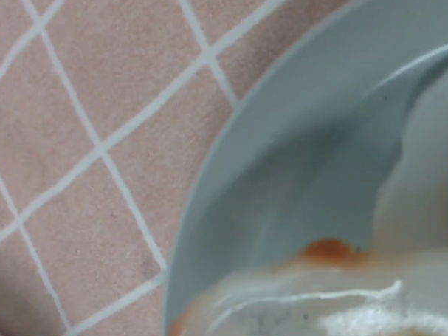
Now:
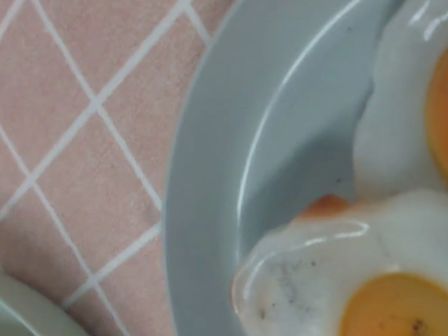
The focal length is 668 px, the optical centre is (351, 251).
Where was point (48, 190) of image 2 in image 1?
[35, 234]
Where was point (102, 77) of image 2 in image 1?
[111, 123]
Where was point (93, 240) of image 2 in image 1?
[78, 289]
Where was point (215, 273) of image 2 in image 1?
hidden
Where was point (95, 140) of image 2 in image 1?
[95, 187]
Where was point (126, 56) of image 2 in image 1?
[140, 105]
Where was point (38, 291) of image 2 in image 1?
out of view
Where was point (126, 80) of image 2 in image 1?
[137, 129]
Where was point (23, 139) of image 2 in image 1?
[14, 180]
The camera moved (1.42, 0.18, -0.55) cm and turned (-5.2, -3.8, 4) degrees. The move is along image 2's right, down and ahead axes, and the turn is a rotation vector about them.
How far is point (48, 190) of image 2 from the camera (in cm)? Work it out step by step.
Same point in image 1: (35, 234)
Lens distortion: small
Corrected for the turn = (35, 234) rotated by (5.2, 3.8, -4) degrees = (84, 195)
Parallax in x = 84 - 48 = 36 px
Pixels from centre = 84 - 351 = -267 px
Depth = (focal length * move right - pixels from centre * move ahead) / parallax = (668 * 1.42 - (-267) * (-0.55)) / 36 = (948.56 - 146.85) / 36 = 801.71 / 36 = 22.3 cm
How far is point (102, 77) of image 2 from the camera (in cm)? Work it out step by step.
Same point in image 1: (111, 123)
Lens distortion: small
Corrected for the turn = (111, 123) rotated by (5.2, 3.8, -4) degrees = (145, 78)
Parallax in x = 145 - 102 = 43 px
Pixels from centre = 145 - 351 = -206 px
Depth = (focal length * move right - pixels from centre * move ahead) / parallax = (668 * 1.42 - (-206) * (-0.55)) / 43 = (948.56 - 113.3) / 43 = 835.26 / 43 = 19.4 cm
